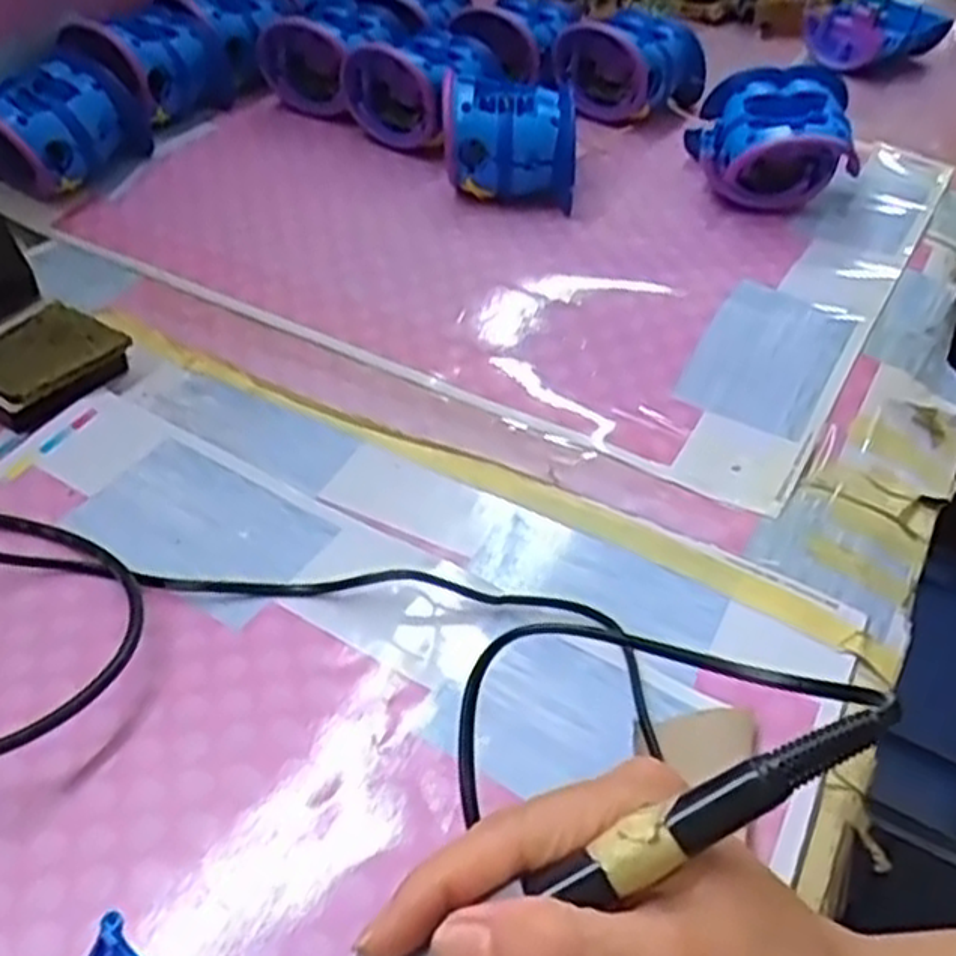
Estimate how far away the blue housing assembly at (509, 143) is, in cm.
63.8
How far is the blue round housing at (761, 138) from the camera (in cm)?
65.3
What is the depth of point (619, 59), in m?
0.70
